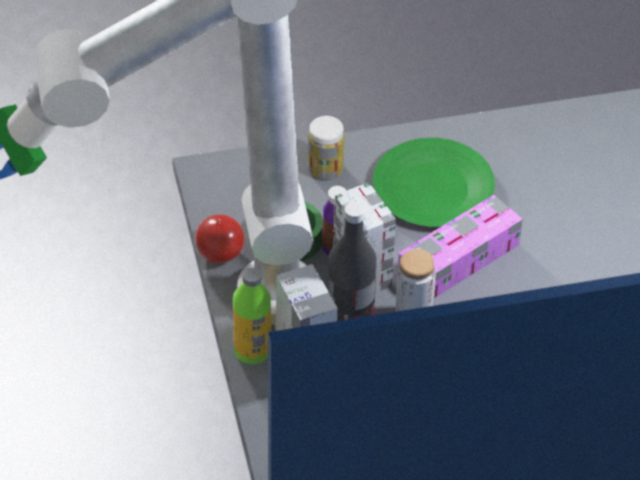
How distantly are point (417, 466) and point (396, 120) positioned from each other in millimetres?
2164

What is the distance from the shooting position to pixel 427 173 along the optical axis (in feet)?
14.492

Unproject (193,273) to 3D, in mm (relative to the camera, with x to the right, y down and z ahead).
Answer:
(-273, 72, 5492)

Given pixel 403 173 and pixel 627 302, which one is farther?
pixel 403 173

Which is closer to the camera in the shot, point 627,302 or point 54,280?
point 627,302

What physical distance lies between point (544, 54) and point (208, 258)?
1.916 meters

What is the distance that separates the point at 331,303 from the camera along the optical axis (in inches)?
157.29

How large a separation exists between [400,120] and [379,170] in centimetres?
142.1

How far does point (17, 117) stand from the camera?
377.9 cm

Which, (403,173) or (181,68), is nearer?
(403,173)

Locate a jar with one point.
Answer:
[326, 147]

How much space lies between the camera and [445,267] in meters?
4.194

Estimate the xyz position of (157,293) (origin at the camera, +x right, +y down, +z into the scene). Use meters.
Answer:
(-0.349, 0.115, 5.453)

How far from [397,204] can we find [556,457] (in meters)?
0.718

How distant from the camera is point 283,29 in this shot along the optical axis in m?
3.742

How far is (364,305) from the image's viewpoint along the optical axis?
4079 mm

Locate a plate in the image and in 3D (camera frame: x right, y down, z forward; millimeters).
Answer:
(432,180), at (195, -103, 4406)

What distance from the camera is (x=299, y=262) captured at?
4.158 meters

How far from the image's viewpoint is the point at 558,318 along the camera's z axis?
139.56 inches
